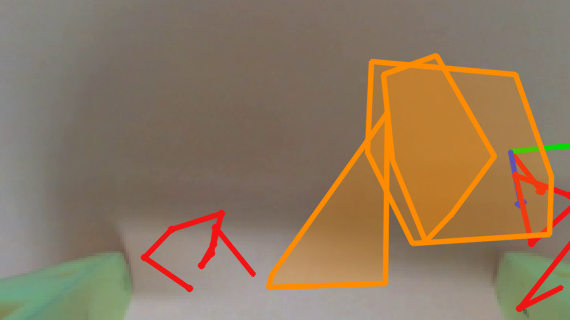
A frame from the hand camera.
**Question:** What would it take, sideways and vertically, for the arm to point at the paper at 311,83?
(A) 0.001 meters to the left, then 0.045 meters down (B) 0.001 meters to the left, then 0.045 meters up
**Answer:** (B) 0.001 meters to the left, then 0.045 meters up

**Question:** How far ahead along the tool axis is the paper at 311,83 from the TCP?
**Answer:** 0.008 meters

